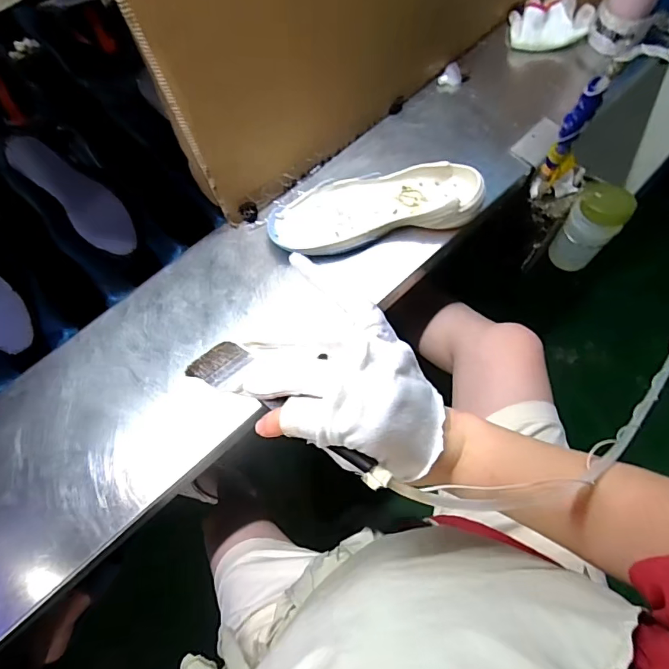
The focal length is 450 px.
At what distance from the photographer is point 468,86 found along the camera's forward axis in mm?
726

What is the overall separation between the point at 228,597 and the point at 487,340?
491 mm

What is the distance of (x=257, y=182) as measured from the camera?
0.60 m

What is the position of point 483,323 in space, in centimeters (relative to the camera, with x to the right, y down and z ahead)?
(21.7, -1.6, 65.6)

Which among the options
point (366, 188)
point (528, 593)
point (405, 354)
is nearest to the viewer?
point (528, 593)

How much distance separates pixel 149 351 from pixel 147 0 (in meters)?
0.36

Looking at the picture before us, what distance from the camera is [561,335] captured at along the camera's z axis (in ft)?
4.54

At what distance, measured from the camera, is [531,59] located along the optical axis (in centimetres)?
76.4

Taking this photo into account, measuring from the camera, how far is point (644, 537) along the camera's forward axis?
27.3 centimetres

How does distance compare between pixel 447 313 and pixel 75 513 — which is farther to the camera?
pixel 447 313

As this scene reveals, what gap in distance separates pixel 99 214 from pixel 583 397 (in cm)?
133.5

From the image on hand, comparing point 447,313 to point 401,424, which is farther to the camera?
point 447,313

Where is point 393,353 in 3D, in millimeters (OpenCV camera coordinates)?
(36, 12, 272)

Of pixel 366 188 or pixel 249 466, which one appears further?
pixel 249 466

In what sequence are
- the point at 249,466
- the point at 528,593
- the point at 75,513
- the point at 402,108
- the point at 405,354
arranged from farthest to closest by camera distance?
the point at 249,466 → the point at 402,108 → the point at 75,513 → the point at 405,354 → the point at 528,593

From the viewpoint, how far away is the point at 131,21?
0.37 m

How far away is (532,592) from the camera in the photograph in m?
0.23

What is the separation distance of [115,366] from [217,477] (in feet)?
2.05

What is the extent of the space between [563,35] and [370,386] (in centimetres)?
78.1

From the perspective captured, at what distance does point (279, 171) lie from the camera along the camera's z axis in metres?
0.61

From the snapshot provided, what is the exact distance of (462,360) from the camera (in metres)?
0.63

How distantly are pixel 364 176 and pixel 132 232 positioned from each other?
35.9cm

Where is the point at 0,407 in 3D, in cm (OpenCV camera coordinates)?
(-41.1, 9.0, 55.3)
